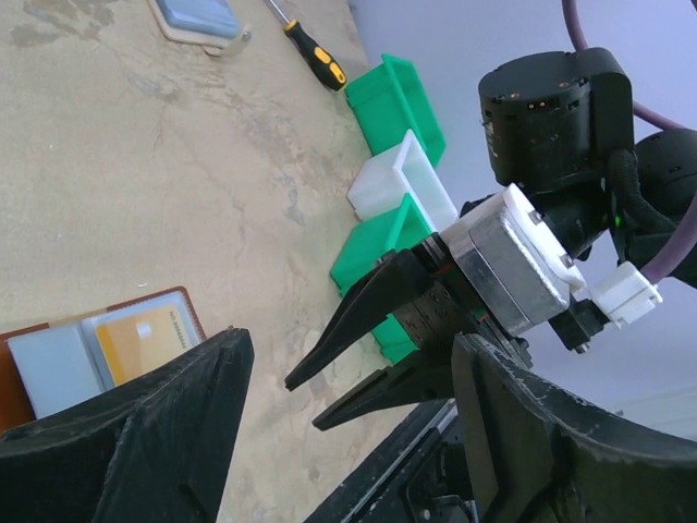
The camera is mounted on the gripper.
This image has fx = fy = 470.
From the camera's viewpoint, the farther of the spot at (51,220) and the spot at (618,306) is the spot at (51,220).
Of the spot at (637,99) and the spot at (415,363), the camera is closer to the spot at (415,363).
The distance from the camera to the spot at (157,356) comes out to 28.7 cm.
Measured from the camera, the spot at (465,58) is 77.1 cm away.
